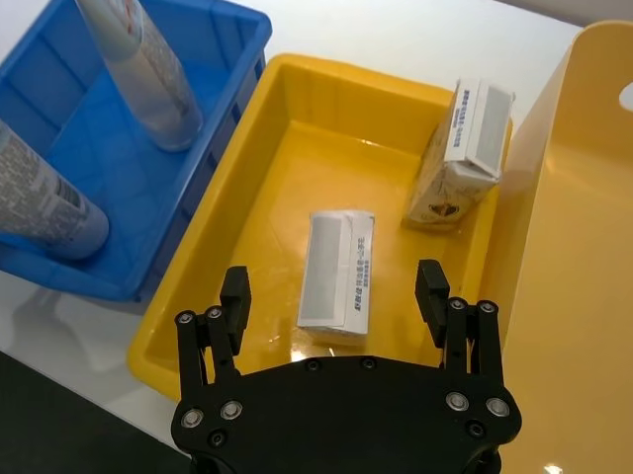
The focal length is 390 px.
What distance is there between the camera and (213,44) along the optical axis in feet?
1.066

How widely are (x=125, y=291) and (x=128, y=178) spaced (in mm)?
136

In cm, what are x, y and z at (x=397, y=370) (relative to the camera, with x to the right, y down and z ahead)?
(2.4, 4.1, 11.7)

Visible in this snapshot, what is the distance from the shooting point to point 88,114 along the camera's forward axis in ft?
1.133

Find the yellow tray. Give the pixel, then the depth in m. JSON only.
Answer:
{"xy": [326, 71], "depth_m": 0.272}

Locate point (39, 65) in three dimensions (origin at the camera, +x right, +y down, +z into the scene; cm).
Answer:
(-22.1, -13.5, 30.4)

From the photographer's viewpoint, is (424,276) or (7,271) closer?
(424,276)

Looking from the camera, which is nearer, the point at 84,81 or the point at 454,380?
the point at 454,380

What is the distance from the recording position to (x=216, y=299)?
29.0 cm

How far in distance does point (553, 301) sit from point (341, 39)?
0.968 ft

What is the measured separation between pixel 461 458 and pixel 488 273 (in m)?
0.147

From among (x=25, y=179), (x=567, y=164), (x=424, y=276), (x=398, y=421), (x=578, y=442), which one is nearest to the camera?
(x=398, y=421)

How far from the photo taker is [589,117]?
0.954 ft

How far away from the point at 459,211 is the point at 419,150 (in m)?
0.081

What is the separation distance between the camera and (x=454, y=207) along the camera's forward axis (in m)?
0.253

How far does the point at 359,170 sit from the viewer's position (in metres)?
0.322

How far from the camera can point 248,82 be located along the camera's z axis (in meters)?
0.290

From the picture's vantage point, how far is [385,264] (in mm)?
296
